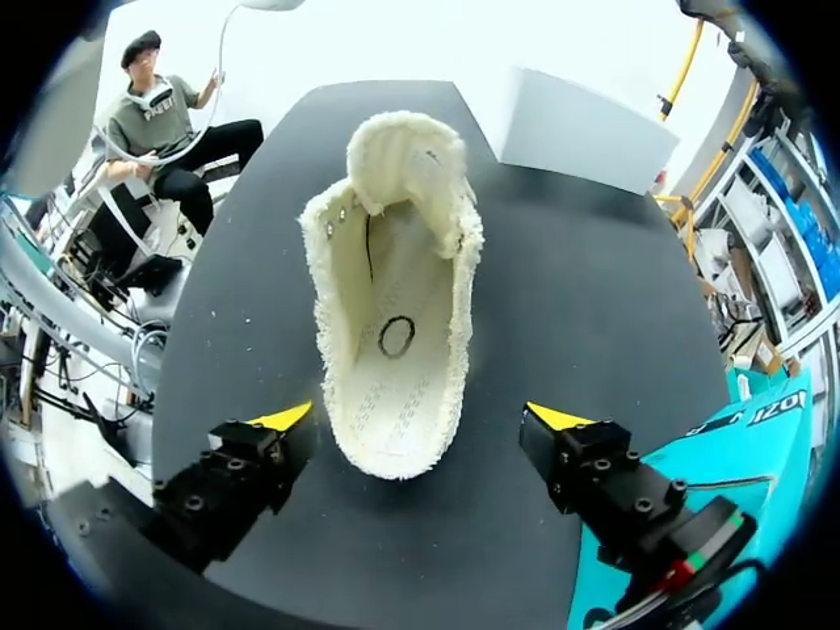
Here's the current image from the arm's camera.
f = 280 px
[request] the shoe how wide
(Unit: cm) Leave out the unit.
[reply] 7.5
